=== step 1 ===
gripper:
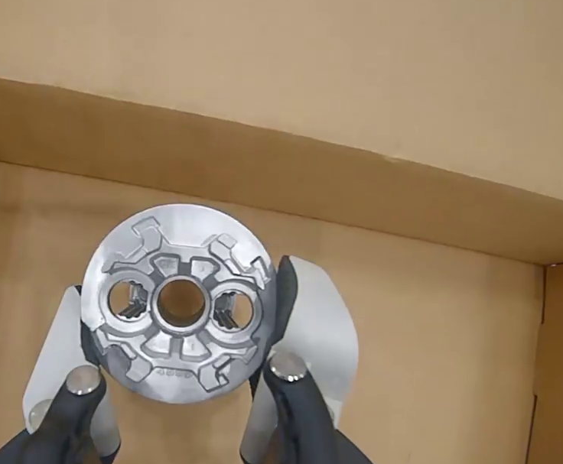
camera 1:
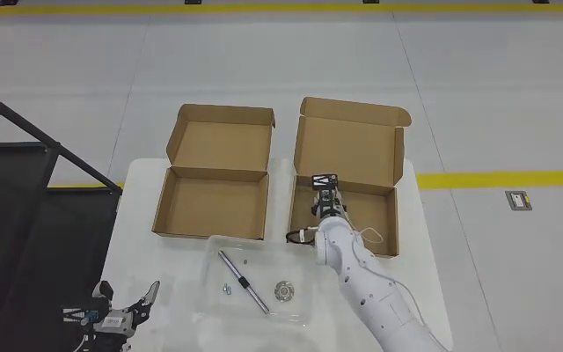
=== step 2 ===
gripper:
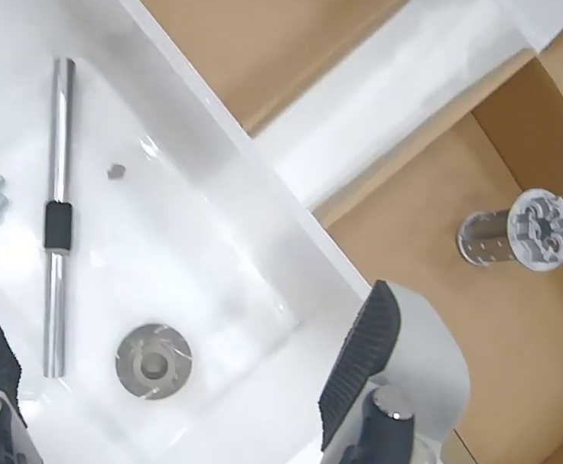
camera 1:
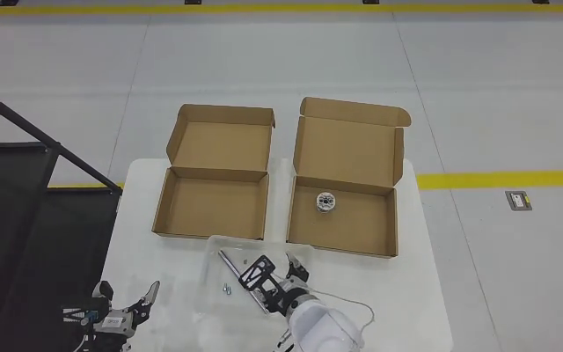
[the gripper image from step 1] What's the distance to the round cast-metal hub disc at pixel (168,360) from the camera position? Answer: 101mm
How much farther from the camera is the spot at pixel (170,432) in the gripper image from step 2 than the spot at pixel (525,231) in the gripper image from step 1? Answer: 57mm
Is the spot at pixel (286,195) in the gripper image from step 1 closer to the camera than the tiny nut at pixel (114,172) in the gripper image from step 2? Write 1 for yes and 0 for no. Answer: 1
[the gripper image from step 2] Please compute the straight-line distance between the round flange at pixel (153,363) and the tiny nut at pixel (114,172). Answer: 146mm
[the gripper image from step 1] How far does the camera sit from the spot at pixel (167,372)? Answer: 101mm
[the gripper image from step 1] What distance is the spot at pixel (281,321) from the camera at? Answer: 103mm
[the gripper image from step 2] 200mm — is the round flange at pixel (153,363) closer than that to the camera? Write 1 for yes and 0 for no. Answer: 0
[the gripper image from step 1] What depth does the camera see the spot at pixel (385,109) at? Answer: 147mm
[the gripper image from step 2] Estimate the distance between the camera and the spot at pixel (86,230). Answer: 251mm
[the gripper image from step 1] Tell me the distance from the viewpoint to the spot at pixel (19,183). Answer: 160mm
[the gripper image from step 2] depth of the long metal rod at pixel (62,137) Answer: 245mm
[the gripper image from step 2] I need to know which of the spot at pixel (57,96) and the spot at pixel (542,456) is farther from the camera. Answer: the spot at pixel (542,456)
